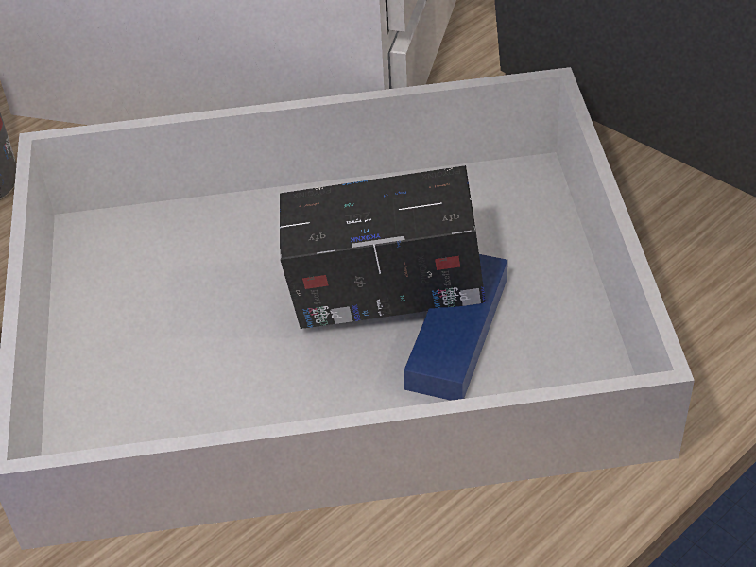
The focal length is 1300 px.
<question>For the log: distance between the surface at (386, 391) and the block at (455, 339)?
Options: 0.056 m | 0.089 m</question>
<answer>0.056 m</answer>
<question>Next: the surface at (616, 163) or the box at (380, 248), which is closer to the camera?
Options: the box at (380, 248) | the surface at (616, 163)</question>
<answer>the box at (380, 248)</answer>
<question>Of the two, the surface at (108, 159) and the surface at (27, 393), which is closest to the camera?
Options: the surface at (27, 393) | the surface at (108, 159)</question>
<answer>the surface at (27, 393)</answer>
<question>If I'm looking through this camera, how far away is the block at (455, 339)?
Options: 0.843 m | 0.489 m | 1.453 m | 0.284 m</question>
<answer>0.843 m</answer>
